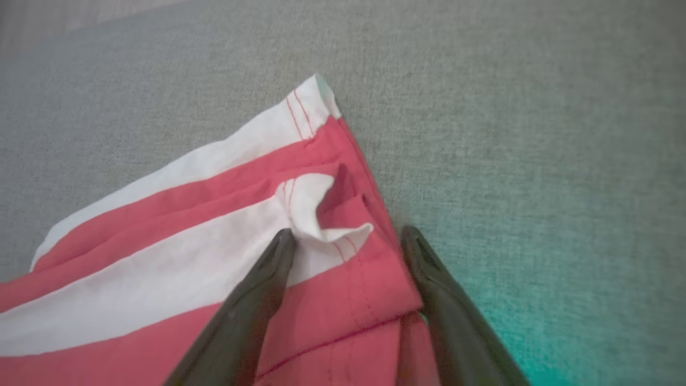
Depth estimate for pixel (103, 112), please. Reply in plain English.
Pixel (103, 112) is at a depth of 15.2 cm.

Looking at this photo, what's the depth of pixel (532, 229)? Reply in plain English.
The depth of pixel (532, 229) is 8.0 cm.

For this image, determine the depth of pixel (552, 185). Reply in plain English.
Looking through the camera, pixel (552, 185) is about 8.0 cm away.

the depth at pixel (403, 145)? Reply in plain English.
The distance from the camera to pixel (403, 145) is 9.5 cm.

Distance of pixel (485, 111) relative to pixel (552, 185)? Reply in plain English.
The Euclidean distance from pixel (552, 185) to pixel (485, 111) measures 3.2 cm.

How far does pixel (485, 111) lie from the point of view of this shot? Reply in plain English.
Relative to the camera, pixel (485, 111) sits at a depth of 8.9 cm.

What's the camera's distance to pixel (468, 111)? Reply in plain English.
In camera coordinates, pixel (468, 111) has a depth of 9.0 cm.

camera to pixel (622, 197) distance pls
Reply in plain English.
Looking through the camera, pixel (622, 197) is about 7.3 cm away.

